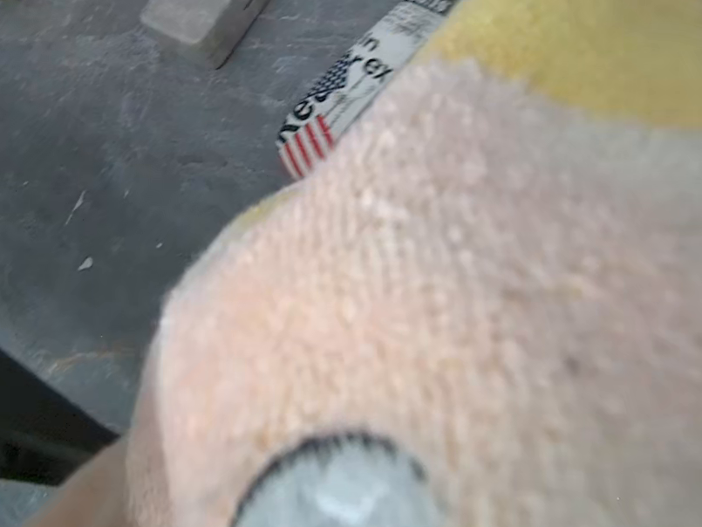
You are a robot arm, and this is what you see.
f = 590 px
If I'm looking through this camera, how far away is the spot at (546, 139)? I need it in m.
0.067m.
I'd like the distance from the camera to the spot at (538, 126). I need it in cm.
6.7cm.
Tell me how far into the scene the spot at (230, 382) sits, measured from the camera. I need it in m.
0.067m.
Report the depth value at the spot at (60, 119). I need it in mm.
421mm.
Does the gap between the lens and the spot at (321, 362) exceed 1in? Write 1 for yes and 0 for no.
1
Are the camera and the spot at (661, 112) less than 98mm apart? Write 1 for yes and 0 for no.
1
